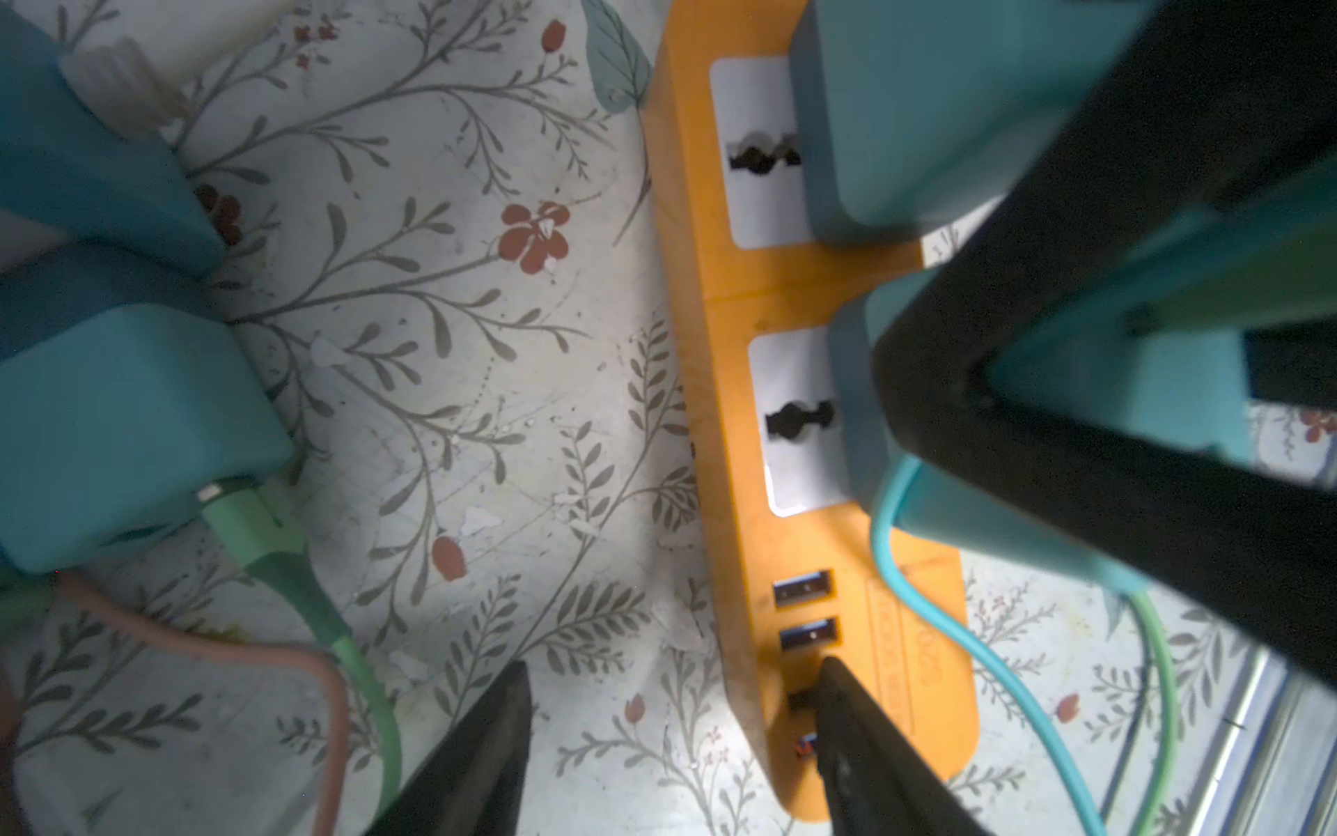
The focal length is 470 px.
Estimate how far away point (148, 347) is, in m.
0.088
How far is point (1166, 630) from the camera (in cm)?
14.5
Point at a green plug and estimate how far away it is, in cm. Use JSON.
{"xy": [253, 520], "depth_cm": 9.6}
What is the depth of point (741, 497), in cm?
9.1
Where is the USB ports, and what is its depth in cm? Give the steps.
Position in the image: (803, 586)
Edge pixels: (774, 596), (834, 580)
Size in the image = sqrt((834 - 774)**2 + (596 - 580)**2) = 62 px
Actual size ~ 1.3 cm
Depth = focal length * actual size / size in the image = 470 * 1.3 / 62 = 9.9 cm
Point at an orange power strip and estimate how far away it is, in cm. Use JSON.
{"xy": [730, 304], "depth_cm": 9.0}
